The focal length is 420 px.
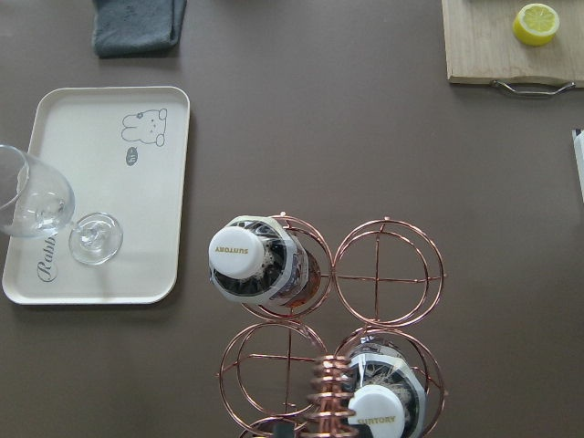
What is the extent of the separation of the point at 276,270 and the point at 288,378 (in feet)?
0.729

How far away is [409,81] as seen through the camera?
61.8 centimetres

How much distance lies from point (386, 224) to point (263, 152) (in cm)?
19.4

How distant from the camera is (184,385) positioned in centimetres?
49.9

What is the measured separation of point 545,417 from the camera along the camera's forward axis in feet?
1.572

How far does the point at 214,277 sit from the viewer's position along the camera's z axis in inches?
12.98

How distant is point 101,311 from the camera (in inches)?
20.72

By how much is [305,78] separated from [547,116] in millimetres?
347

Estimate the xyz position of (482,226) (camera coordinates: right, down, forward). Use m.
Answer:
(0.246, 0.007, 0.550)

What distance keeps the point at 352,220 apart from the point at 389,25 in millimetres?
321

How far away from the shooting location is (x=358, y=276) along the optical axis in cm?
53.3

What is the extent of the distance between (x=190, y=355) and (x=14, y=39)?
56.1 cm

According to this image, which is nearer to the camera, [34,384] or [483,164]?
[34,384]

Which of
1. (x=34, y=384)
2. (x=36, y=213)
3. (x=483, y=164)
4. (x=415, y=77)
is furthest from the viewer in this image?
(x=415, y=77)

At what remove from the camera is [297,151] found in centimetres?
58.8

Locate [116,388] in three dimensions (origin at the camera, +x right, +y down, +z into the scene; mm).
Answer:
(-207, 196, 499)

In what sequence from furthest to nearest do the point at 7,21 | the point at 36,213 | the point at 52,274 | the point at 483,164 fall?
the point at 7,21
the point at 483,164
the point at 52,274
the point at 36,213

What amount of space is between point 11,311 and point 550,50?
0.819 meters

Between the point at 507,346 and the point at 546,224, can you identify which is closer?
the point at 507,346

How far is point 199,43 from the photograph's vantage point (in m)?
0.646

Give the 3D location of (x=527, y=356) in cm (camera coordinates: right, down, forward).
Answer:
(27.8, 15.9, 50.0)

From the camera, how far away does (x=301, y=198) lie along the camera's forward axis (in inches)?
22.33

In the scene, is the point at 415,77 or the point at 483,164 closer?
the point at 483,164
